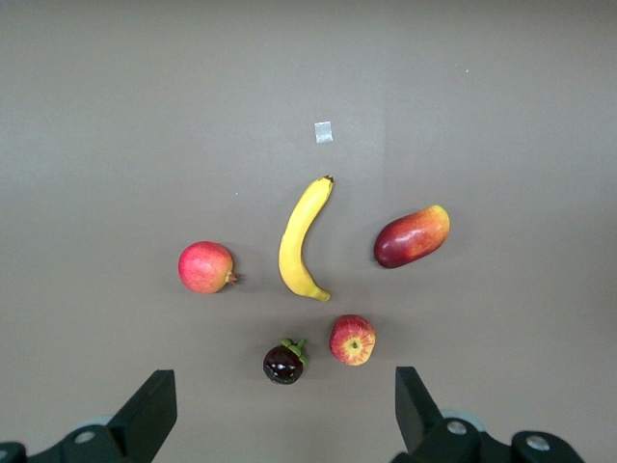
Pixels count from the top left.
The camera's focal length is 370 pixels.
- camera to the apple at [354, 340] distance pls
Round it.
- 54 cm.
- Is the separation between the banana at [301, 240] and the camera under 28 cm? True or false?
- False.
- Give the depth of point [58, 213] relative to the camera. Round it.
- 59 cm.
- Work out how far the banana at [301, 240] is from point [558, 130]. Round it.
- 42 cm.
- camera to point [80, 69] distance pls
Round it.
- 57 cm.
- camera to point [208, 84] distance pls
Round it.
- 56 cm.
